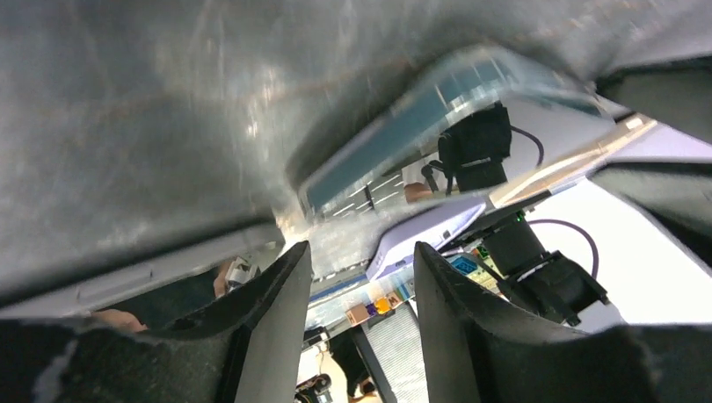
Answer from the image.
The camera sees pixel <597, 308> at a depth of 40.3cm.
From pixel <653, 162> to pixel <61, 289> it is 19.2cm.
Given pixel <127, 126> and pixel <298, 197>, the farther one from the lens is pixel <298, 197>.
The distance separating pixel <319, 162> and pixel <127, 126> is roughly 5.2cm.
Pixel <61, 289> sits 10.0cm from the camera.
Compared with pixel <653, 162>, pixel <382, 311> is farther from the lens by 72.8cm.
